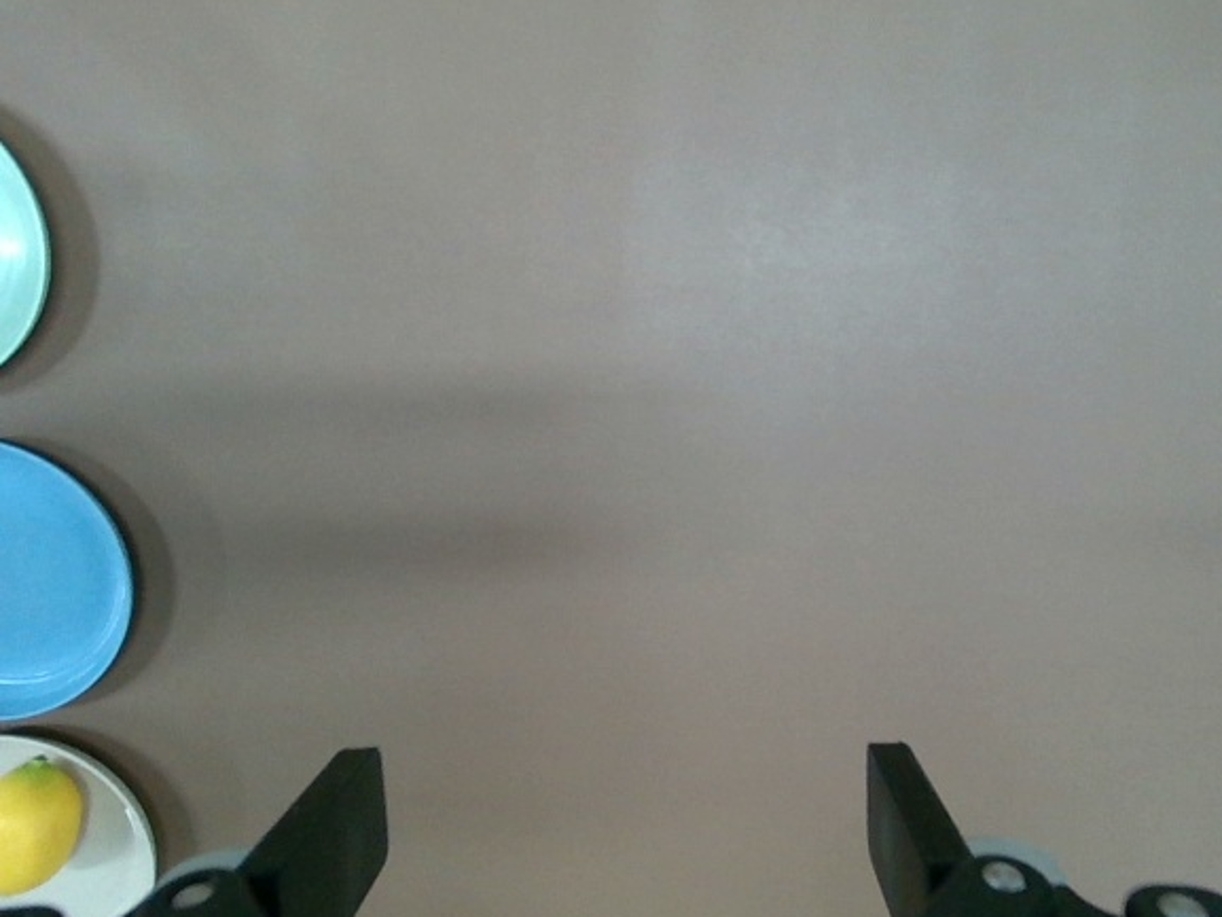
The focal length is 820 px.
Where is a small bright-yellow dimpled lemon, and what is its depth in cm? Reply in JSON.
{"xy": [39, 795], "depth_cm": 55.0}
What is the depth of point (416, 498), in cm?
56.9
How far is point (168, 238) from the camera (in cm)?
53.6
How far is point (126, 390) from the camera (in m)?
0.551
